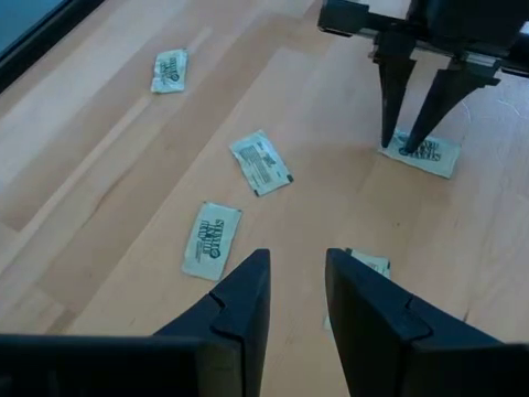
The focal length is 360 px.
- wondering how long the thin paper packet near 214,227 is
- ~6.1 centimeters.
